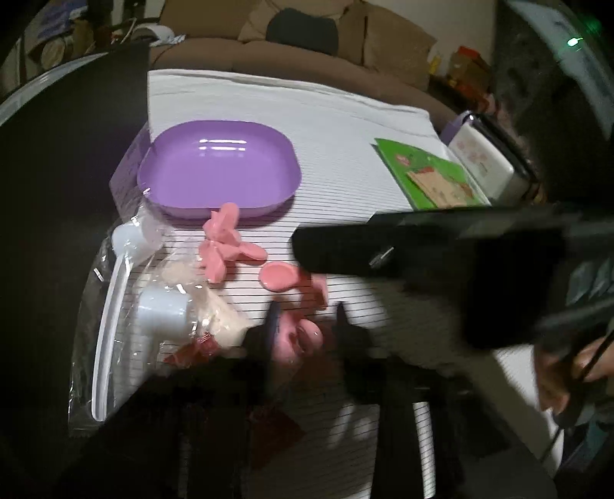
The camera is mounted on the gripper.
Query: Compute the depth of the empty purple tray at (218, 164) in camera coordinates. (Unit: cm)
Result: 18.7 centimeters
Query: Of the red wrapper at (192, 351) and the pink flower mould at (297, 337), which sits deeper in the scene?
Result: The pink flower mould
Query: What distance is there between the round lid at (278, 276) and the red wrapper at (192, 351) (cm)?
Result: 6.4 centimeters
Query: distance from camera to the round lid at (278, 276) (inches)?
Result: 5.4 inches
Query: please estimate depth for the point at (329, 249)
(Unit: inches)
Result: 2.8 inches
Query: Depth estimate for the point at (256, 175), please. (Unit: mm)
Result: 189 millimeters
